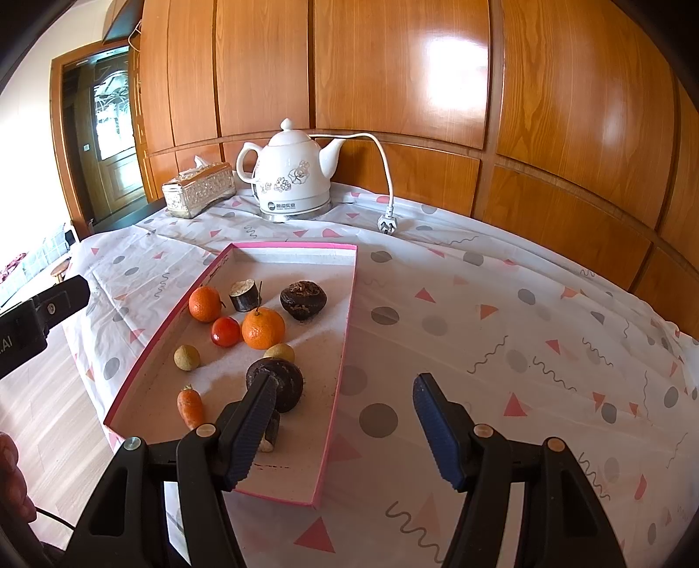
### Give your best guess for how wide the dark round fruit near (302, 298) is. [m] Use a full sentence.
A gripper closing on the dark round fruit near (302, 298) needs an opening of about 0.044 m.

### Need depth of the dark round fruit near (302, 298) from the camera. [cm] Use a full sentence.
The camera is separated from the dark round fruit near (302, 298) by 26.9 cm.

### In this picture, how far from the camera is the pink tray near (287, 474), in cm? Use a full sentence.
In camera coordinates, the pink tray near (287, 474) has a depth of 15.9 cm.

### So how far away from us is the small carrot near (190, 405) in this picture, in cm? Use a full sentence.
The small carrot near (190, 405) is at a depth of 17.7 cm.

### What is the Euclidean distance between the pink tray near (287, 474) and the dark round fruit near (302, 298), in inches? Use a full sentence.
The segment joining the pink tray near (287, 474) and the dark round fruit near (302, 298) has a length of 6.6 in.

